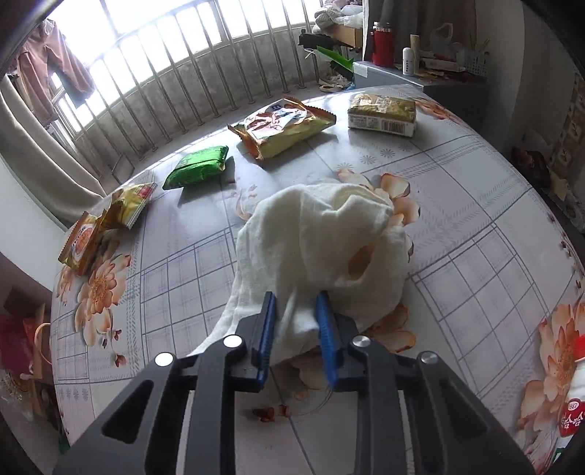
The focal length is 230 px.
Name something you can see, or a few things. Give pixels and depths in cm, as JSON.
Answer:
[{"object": "white cloth bag", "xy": [322, 234], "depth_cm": 10.7}]

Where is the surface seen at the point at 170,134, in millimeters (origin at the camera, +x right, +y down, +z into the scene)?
(-1007, -917, 1495)

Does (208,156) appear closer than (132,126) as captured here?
Yes

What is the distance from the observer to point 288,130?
0.690 ft

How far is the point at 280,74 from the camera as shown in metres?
1.43

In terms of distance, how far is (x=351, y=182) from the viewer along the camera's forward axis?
0.588 feet

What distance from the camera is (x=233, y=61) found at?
122.4 cm

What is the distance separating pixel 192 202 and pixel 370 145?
0.622 feet

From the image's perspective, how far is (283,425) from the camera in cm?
9.6

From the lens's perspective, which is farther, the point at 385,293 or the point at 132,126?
the point at 132,126

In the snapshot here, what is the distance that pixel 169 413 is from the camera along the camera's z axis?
4.7cm

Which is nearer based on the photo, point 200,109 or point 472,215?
point 472,215

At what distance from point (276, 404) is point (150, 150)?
2.05 meters

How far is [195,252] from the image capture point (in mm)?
174

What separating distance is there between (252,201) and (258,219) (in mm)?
72

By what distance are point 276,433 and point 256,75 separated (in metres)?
1.95

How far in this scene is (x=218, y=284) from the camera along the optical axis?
0.15m

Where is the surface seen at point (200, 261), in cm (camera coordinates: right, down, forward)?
(-7.3, 1.2, 16.8)
